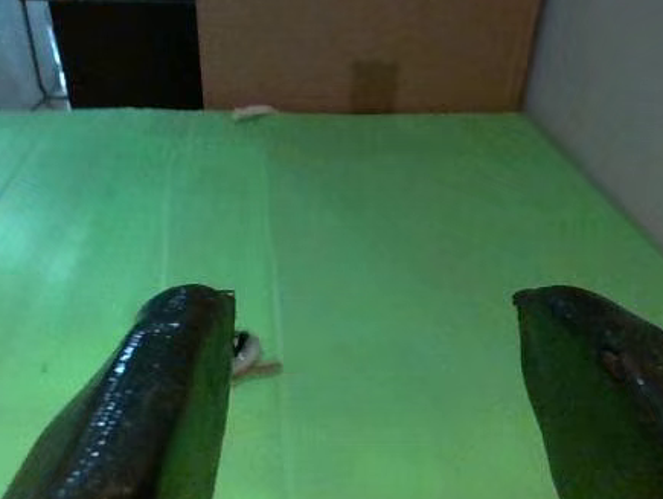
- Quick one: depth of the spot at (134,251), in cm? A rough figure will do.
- Around 39 centimetres.
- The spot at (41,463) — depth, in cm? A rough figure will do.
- Around 6 centimetres.
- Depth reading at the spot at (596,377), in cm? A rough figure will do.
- Around 7 centimetres.
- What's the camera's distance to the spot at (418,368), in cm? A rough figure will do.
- Around 31 centimetres.
